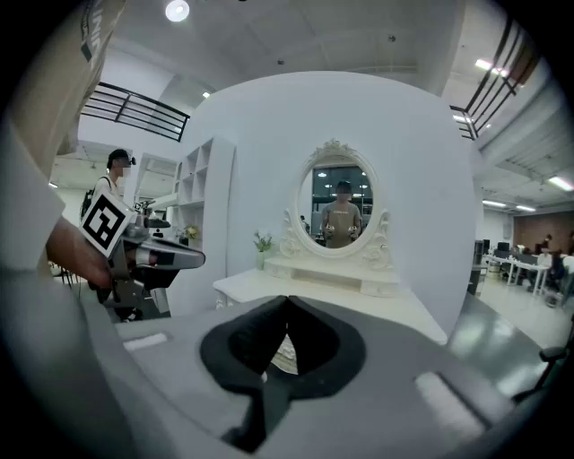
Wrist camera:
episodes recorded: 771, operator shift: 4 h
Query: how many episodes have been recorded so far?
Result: 771 episodes have been recorded.
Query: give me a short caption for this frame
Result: Gripper facing a white vanity table
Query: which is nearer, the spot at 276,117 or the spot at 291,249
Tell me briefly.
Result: The spot at 291,249, by the look of it.
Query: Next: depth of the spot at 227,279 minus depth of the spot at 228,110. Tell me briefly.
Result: Around -76.7 cm, I think.
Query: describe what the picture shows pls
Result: A wide-angle view from a gripper with black fingers facing a white dressing table and ornate oval mirror, with a person reflected in it and an open office area off to the right.
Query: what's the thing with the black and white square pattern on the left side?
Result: A fiducial marker tag
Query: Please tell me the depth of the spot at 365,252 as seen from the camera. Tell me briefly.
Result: That's 68.4 cm.
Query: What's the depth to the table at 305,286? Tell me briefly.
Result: Looks like 68.1 cm.
